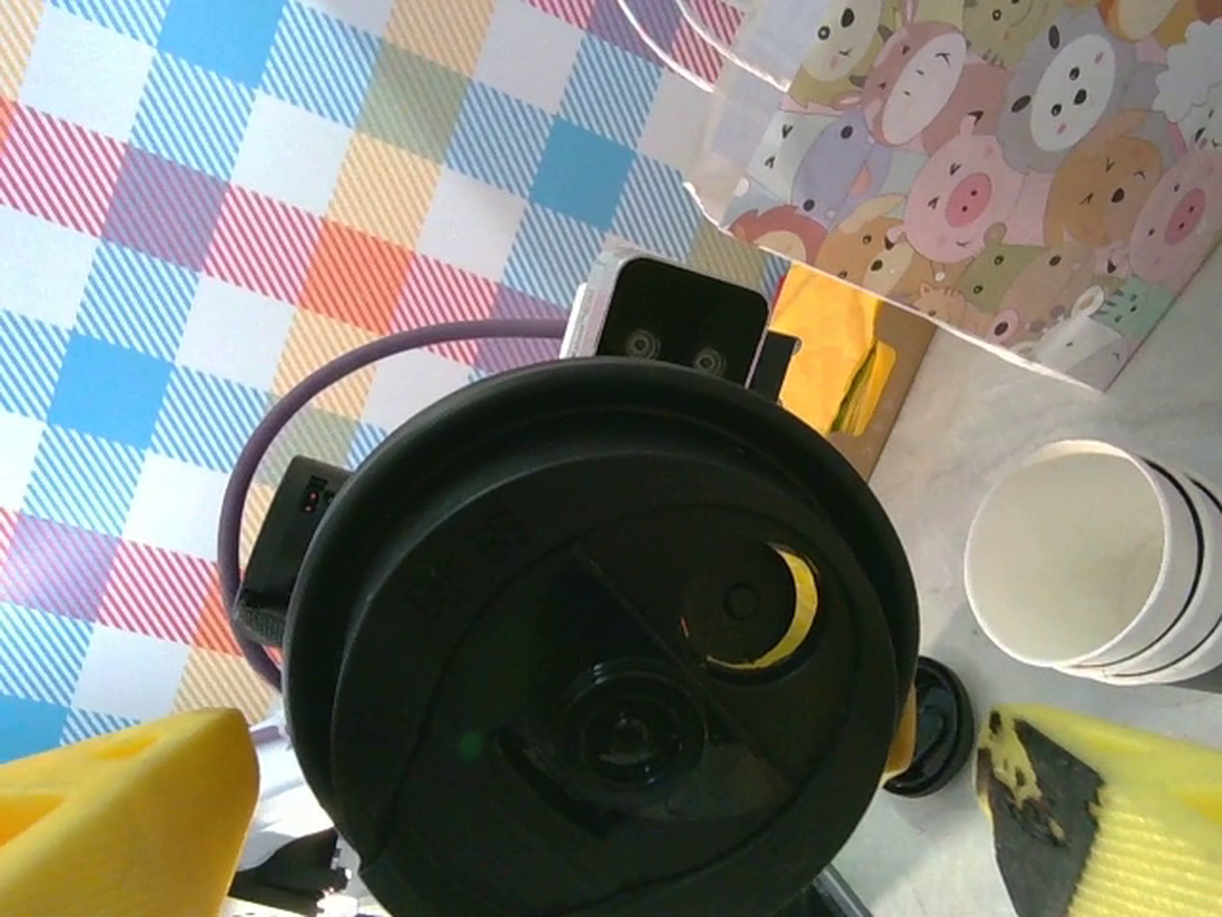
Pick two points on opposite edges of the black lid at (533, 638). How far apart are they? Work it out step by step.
Physical size ≈ 8.2 cm
Opposite edges: (287, 638), (915, 638)
Size in pixels = 915 - 287 = 628 px
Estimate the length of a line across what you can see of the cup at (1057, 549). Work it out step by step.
Physical size ≈ 8.5 cm
Opposite edges: (977, 516), (1187, 602)
Size in pixels = sqrt((1187 - 977)^2 + (602 - 516)^2) = 227 px
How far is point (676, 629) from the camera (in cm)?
9.1
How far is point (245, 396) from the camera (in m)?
0.72
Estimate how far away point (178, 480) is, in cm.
71.7
